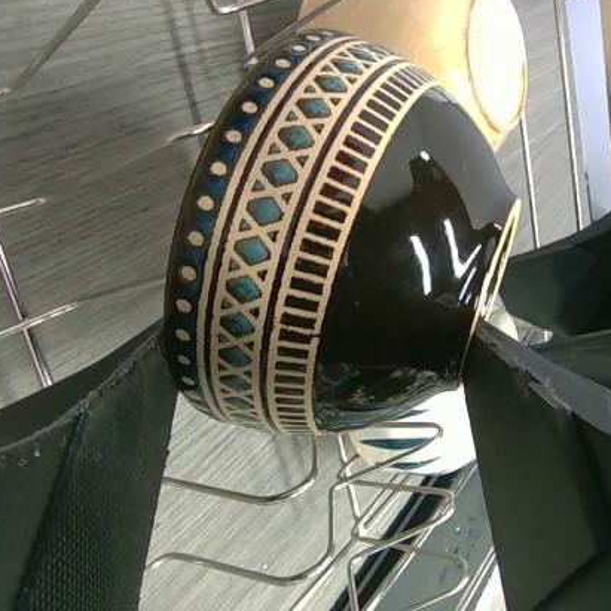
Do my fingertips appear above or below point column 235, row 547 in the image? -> Above
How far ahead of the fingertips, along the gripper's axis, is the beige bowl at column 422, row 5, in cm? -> Around 10.5 cm
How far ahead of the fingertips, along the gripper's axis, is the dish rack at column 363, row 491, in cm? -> Around 2.6 cm
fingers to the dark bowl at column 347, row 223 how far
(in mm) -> Around 44 mm
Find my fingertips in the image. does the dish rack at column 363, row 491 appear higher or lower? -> Lower
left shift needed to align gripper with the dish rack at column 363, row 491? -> No
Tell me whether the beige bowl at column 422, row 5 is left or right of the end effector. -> Right
